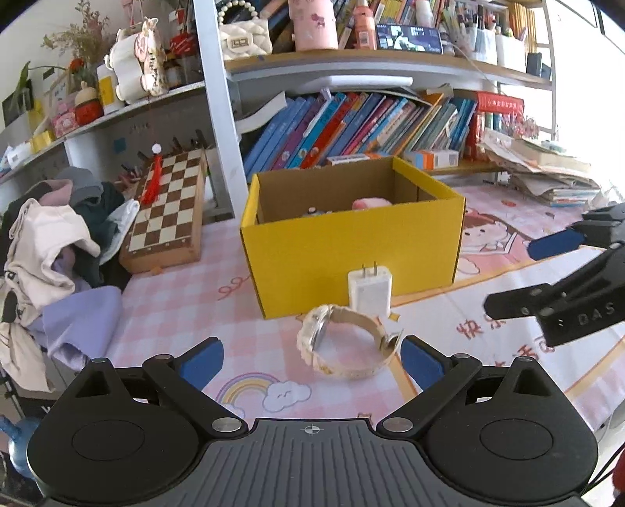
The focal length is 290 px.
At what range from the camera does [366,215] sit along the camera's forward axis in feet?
0.910

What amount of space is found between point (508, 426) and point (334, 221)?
24.4 centimetres

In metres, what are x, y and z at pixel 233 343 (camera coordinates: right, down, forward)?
(-0.089, 0.083, 0.309)

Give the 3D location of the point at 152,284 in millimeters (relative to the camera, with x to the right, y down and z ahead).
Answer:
(-267, 25, 430)

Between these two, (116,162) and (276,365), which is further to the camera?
(116,162)

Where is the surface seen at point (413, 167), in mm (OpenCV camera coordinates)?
(146, -150, 393)

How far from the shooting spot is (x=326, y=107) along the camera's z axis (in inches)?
23.38

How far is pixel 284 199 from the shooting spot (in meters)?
0.476

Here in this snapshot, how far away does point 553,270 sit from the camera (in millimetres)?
340

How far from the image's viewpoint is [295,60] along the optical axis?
1.603 feet

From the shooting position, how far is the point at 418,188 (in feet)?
1.280

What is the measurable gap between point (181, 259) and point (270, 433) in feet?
1.507

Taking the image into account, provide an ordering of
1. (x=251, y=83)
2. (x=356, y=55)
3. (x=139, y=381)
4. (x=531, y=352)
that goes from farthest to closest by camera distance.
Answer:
(x=251, y=83) > (x=356, y=55) > (x=531, y=352) > (x=139, y=381)

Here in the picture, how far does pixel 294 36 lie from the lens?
453mm

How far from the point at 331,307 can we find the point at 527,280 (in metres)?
0.291

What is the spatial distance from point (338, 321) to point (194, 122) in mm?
758

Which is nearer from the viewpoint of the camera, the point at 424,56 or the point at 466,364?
the point at 466,364

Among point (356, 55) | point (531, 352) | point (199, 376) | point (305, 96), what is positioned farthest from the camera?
point (305, 96)

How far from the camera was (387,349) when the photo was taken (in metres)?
0.268

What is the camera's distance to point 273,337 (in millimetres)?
313

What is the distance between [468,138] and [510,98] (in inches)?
9.97

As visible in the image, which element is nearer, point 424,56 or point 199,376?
point 199,376

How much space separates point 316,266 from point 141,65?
1.603 ft
